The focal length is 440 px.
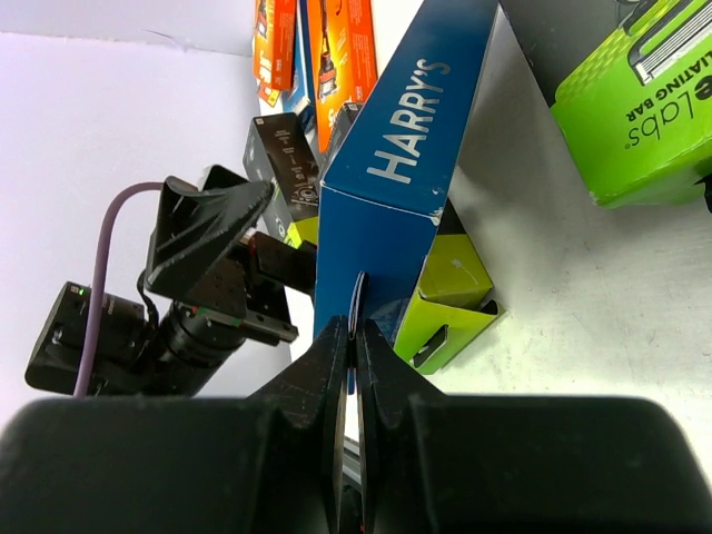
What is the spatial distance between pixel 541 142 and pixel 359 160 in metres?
0.157

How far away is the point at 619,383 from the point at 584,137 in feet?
0.407

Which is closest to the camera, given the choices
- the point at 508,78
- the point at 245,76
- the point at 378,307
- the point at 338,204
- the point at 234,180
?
the point at 338,204

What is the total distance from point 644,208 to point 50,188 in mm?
817

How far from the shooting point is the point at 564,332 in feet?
0.775

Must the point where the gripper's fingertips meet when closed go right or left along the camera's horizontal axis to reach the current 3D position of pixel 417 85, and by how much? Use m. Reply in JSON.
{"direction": "right", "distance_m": 0.026}

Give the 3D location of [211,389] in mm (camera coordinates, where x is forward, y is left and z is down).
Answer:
(753, 244, 214)

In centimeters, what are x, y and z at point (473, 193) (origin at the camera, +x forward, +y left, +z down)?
(29.5, -8.1, -4.9)

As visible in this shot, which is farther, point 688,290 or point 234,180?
point 234,180

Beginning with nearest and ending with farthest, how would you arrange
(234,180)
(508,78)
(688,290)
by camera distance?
(688,290), (508,78), (234,180)

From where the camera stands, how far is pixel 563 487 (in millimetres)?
30

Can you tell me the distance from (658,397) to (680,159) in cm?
11.6

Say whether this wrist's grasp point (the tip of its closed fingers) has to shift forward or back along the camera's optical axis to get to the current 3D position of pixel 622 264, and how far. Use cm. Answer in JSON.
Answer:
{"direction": "forward", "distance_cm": 5.3}

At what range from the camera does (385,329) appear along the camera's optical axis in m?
0.151

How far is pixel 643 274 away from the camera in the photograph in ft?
0.636

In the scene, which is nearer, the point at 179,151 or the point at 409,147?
the point at 409,147

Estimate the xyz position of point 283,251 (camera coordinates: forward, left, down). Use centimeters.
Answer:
(34.3, 5.5, -1.1)

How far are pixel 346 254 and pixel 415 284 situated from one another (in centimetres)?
2.3

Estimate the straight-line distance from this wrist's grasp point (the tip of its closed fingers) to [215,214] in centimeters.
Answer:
12.6

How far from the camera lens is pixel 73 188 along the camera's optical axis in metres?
0.723

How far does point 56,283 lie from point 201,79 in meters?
0.451

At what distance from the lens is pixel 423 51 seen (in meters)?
0.171

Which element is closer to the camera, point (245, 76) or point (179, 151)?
point (179, 151)

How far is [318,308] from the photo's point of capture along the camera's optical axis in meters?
0.157

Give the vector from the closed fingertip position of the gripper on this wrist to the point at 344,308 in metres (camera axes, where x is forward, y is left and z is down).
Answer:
(0.003, 0.000, -0.004)

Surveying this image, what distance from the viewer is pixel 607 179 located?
149 millimetres

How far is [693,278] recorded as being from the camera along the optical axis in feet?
0.576
